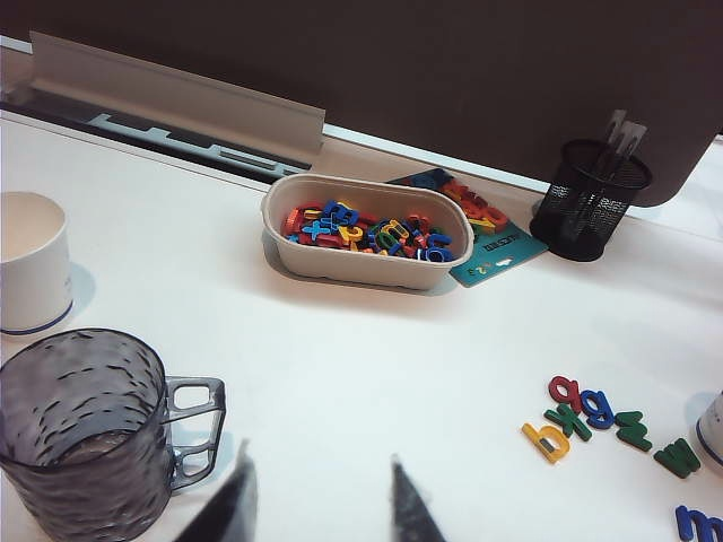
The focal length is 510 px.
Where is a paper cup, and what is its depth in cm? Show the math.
Pixel: (32, 278)
Edge pixels: (36, 193), (36, 331)
Apparent size = 331 − 193 = 138 px
Physical size ≈ 9.4 cm
Depth = focal length × physical size ÷ apparent size = 510 × 9.4 ÷ 138 = 34.7 cm
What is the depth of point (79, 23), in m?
0.625
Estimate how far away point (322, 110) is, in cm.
59.3
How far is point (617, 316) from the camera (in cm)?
49.5
